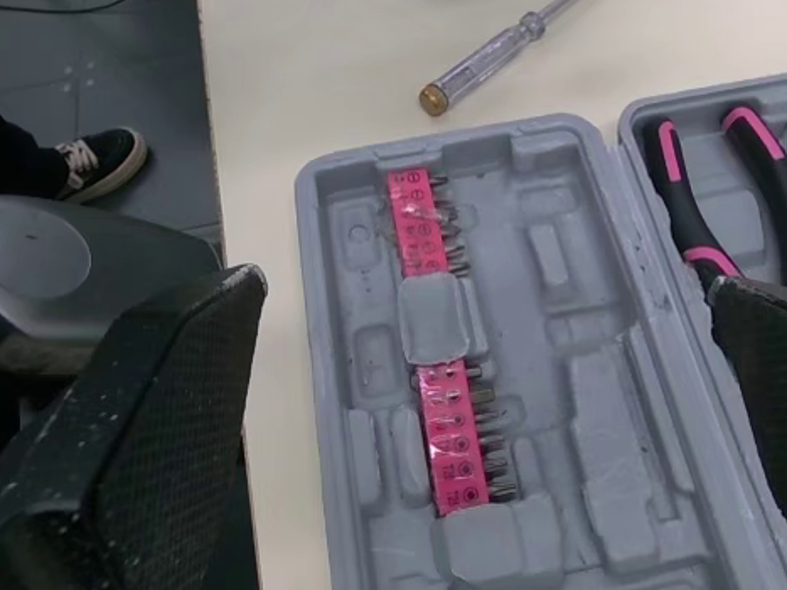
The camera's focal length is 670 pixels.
Longest side of the pink bit strip at pixel <445, 393> — how long?
A: 0.07 metres
B: 0.05 metres
Answer:
B
Is the width of the pink bit strip at pixel <445, 393> above 0.03 metres?
A: Yes
B: No
Answer:
B
